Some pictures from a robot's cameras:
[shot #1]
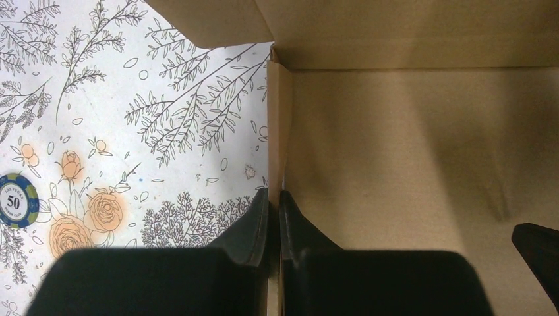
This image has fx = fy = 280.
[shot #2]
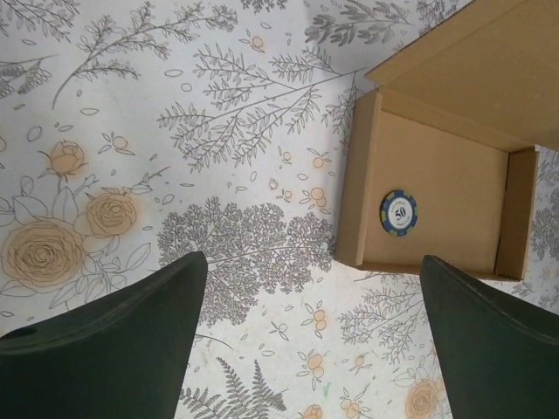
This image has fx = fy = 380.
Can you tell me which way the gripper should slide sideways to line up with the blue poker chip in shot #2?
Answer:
right
